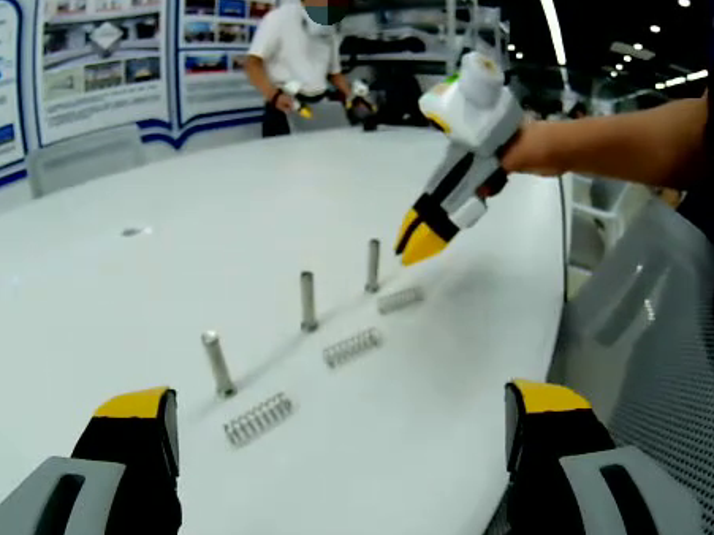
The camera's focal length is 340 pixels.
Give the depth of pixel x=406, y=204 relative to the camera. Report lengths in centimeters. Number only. 61.9
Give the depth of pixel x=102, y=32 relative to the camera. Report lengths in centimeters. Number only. 122.7
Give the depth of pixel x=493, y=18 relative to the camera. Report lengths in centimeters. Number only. 233.6
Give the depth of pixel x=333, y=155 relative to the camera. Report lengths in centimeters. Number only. 99.5
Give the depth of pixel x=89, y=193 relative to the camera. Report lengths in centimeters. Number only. 67.0
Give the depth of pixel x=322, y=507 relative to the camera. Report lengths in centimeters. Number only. 16.5
